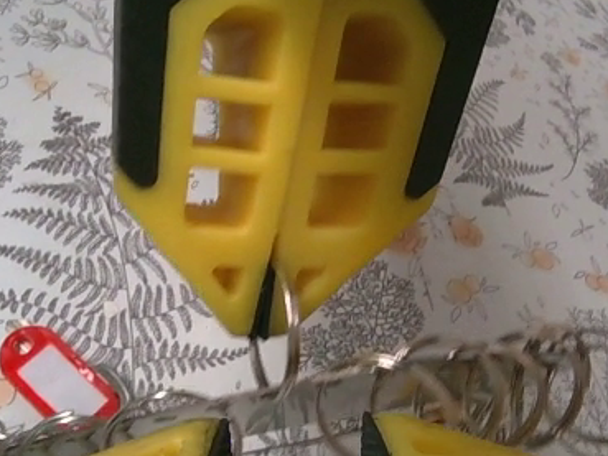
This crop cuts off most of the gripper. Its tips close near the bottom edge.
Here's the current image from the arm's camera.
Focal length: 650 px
1. From the tips of the fingers, how far is it to the white label at [60, 384]? Use a full sentence.
Right now, the white label at [60, 384] is 15.7 centimeters from the gripper tips.
